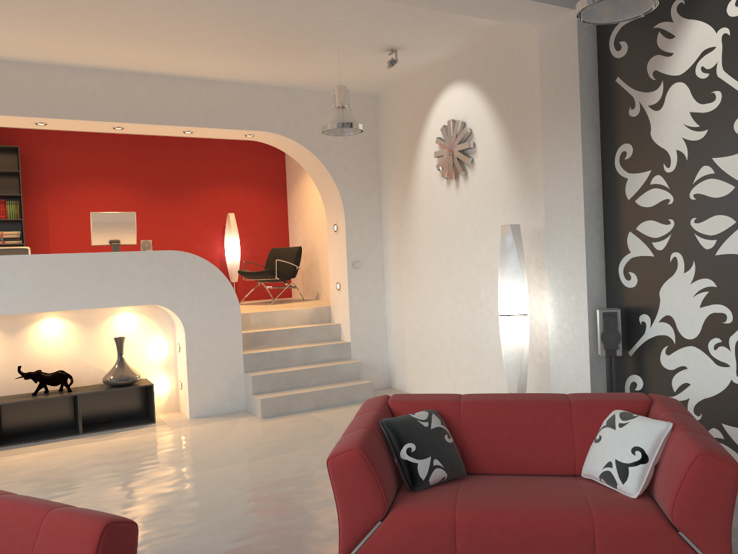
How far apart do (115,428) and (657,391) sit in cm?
490

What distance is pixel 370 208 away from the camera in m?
7.61

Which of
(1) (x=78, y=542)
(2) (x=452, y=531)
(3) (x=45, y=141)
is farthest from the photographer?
(3) (x=45, y=141)

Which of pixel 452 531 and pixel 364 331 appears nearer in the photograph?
pixel 452 531

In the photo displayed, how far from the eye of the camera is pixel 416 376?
721 cm

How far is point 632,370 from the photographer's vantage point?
15.3 ft

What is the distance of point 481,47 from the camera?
5926mm

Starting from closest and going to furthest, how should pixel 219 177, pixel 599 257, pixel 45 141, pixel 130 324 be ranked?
1. pixel 599 257
2. pixel 130 324
3. pixel 45 141
4. pixel 219 177

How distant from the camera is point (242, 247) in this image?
32.6ft

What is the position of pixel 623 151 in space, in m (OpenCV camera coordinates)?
(1.84, -0.90, 4.62)

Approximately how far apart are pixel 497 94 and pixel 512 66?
28 centimetres

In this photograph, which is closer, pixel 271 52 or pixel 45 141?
pixel 271 52

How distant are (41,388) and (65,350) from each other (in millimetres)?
470

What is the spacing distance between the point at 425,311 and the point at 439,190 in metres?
1.32

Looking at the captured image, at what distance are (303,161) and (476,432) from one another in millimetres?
4868

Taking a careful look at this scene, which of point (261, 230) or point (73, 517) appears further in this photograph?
point (261, 230)

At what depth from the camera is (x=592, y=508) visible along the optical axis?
2842 mm

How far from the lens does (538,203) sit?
5.40 meters

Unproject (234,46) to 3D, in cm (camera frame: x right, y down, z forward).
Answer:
(-120, -205, 570)

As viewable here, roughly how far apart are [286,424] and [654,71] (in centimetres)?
433

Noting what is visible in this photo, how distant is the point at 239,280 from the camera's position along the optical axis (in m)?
9.92

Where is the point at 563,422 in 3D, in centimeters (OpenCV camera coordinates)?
(104, 78, 342)

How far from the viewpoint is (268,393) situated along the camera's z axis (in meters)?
6.70
